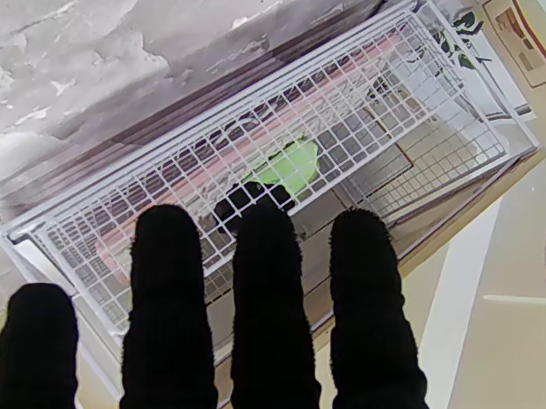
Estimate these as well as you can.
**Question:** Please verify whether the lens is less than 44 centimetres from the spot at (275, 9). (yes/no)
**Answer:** yes

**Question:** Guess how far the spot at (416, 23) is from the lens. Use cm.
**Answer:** 39.0

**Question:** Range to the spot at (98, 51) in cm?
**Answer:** 23.1

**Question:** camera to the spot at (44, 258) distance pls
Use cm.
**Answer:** 30.6

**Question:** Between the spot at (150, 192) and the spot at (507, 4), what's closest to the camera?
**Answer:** spot at (150, 192)

